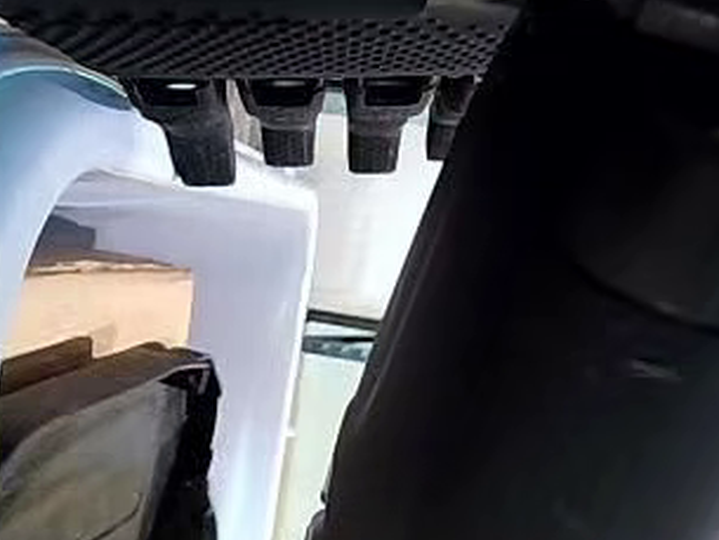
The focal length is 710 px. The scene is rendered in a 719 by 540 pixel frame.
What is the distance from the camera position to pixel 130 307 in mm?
331

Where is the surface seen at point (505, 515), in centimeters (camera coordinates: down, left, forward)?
(2.1, -1.3, 6.4)

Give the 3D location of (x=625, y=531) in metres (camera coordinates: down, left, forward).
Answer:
(0.022, -0.022, 0.062)

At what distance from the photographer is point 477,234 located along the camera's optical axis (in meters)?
0.059

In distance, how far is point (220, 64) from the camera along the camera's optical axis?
0.274 feet

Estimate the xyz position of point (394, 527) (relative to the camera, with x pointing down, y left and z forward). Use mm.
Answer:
(24, -3, 69)

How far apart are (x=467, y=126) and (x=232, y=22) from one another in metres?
0.027

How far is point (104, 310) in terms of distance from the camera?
311 mm

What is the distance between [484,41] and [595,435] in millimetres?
41

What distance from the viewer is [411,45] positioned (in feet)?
0.247

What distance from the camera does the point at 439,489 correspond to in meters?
0.065

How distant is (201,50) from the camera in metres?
0.079

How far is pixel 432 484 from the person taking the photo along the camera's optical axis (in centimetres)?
6.5

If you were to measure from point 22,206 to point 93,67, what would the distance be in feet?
0.141

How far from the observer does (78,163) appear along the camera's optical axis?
13.2 cm

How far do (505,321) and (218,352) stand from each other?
1.179ft
